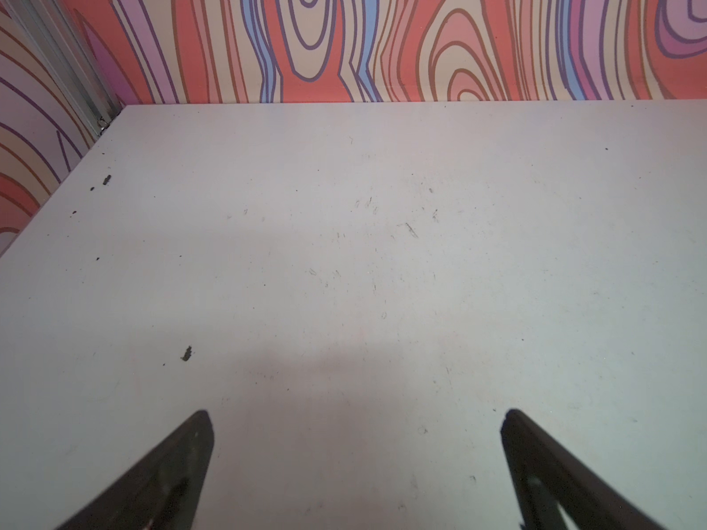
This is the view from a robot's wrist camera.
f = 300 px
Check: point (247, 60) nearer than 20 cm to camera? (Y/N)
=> N
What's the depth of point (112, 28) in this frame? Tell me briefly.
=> The camera's distance to point (112, 28) comes out to 32.1 cm.
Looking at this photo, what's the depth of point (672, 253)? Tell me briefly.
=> Measured from the camera, point (672, 253) is 22.4 cm away.
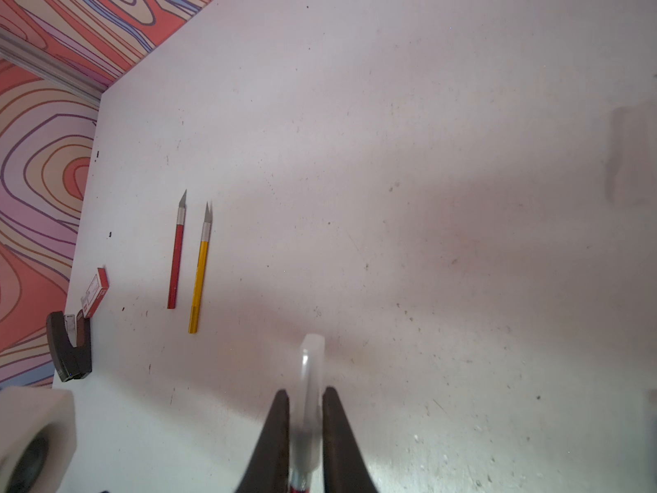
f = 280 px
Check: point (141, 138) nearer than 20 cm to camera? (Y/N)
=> N
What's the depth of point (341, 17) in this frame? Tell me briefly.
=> The camera's distance to point (341, 17) comes out to 25.3 cm.
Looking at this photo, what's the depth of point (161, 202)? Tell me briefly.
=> Measured from the camera, point (161, 202) is 36.1 cm away.
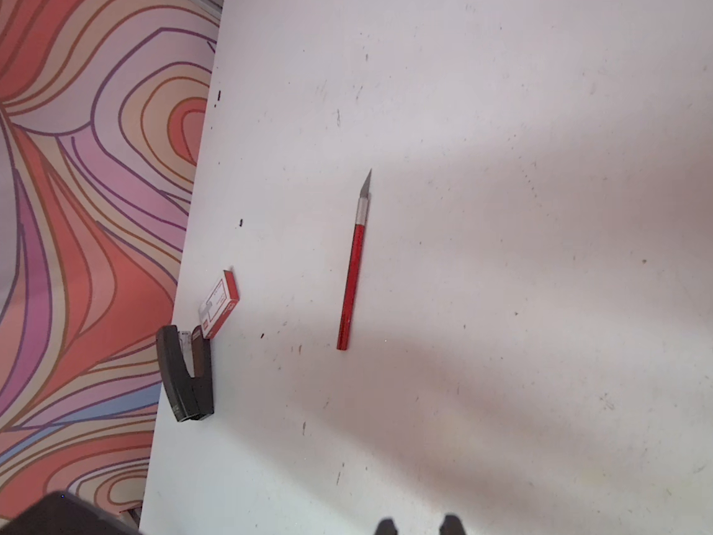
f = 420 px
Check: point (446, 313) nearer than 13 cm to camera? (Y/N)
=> N
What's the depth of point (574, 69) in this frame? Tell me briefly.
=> The camera's distance to point (574, 69) comes out to 23.4 cm.
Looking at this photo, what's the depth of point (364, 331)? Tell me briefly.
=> Measured from the camera, point (364, 331) is 32.7 cm away.
